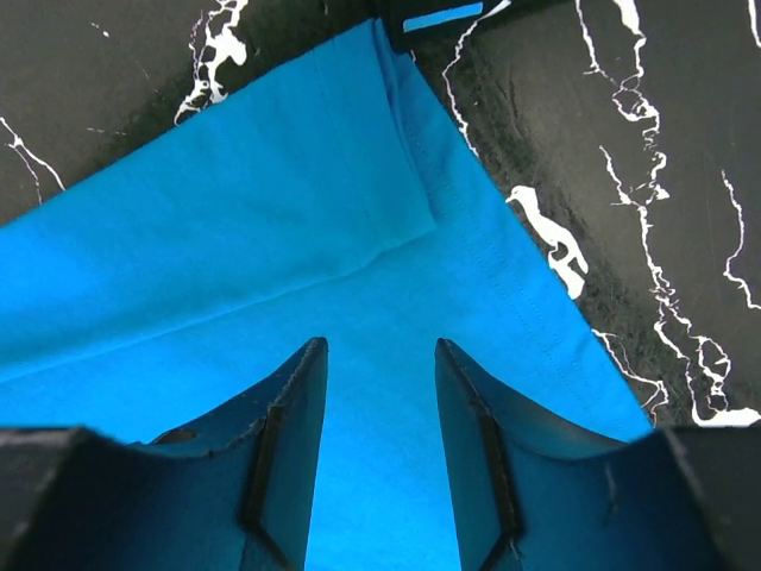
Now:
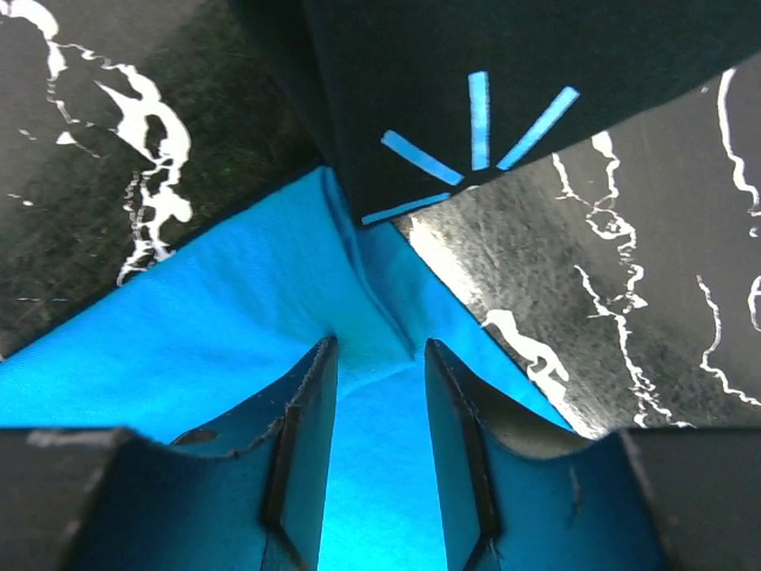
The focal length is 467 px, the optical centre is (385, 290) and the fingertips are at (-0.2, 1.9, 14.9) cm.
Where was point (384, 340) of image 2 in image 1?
[412, 204]
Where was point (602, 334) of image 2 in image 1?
[624, 225]
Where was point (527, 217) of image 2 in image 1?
[555, 88]
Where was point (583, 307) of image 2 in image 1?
[606, 193]
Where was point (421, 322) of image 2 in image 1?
[449, 191]
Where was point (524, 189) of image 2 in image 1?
[554, 60]
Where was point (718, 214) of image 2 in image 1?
[744, 106]
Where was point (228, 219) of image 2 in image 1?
[280, 65]
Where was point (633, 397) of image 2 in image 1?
[653, 301]
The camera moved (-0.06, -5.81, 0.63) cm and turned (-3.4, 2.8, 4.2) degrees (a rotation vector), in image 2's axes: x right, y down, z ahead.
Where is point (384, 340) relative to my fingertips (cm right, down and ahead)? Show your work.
In image 1: (412, 204)
Lens distortion: small
With the camera's turn undone = (412, 204) rotated by (3.4, -2.8, -4.2) degrees = (382, 174)
Disparity in y = 174 - 340 = -166 px
Pixels from centre = 174 - 290 = -116 px
Depth = (focal length * move down - pixels from centre * move ahead) / disparity = (467 * (-5.81) - (-116) * 0.63) / (-166) = (-2713.27 - (-73.08)) / (-166) = -2640.19 / (-166) = 15.9 cm
Right of the camera = (x - centre x) * depth / focal length = (384 - 385) * 15.9 / 467 = 0.0 cm
Down from the camera = (y - centre y) * depth / focal length = (340 - 290) * 15.9 / 467 = 1.7 cm
Offset = (right, down, depth) - fingertips = (0.0, 1.7, 15.9) - (-0.2, 1.9, 14.9) = (0.2, -0.2, 1.0) cm
Between the fingers? maybe
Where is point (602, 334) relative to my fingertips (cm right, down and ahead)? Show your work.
In image 1: (624, 225)
Lens distortion: small
With the camera's turn undone = (624, 225) rotated by (3.4, -2.8, -4.2) degrees = (592, 182)
Disparity in y = 182 - 334 = -152 px
Pixels from centre = 182 - 290 = -108 px
Depth = (focal length * move down - pixels from centre * move ahead) / disparity = (467 * (-5.81) - (-108) * 0.63) / (-152) = (-2713.27 - (-68.04)) / (-152) = -2645.23 / (-152) = 17.4 cm
Right of the camera = (x - centre x) * depth / focal length = (602 - 385) * 17.4 / 467 = 8.1 cm
Down from the camera = (y - centre y) * depth / focal length = (334 - 290) * 17.4 / 467 = 1.6 cm
Offset = (right, down, depth) - fingertips = (8.1, 1.6, 17.4) - (-0.2, 1.9, 14.9) = (8.3, -0.3, 2.5) cm
Between the fingers? no
